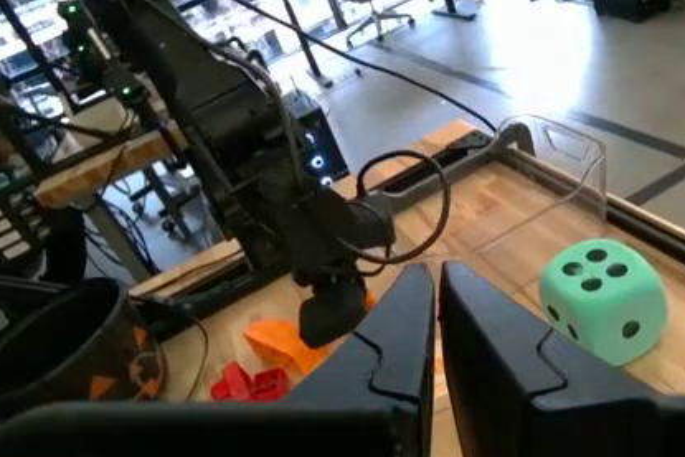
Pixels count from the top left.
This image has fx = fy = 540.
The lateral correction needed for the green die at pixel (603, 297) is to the right.
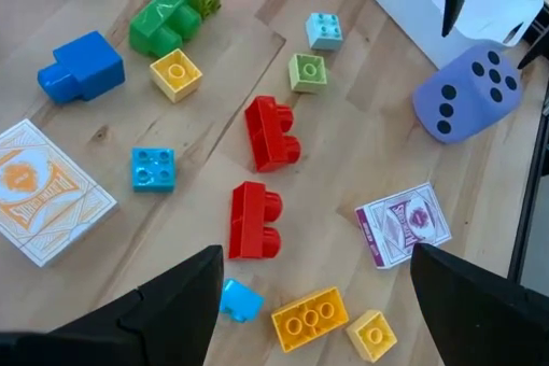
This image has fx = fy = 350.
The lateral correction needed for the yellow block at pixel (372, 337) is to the right.
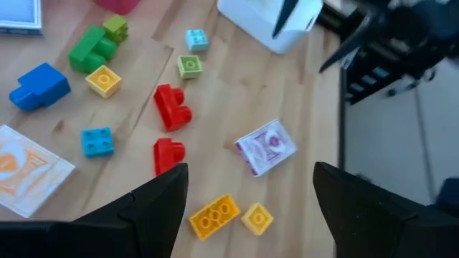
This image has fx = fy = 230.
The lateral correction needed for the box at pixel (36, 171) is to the left.
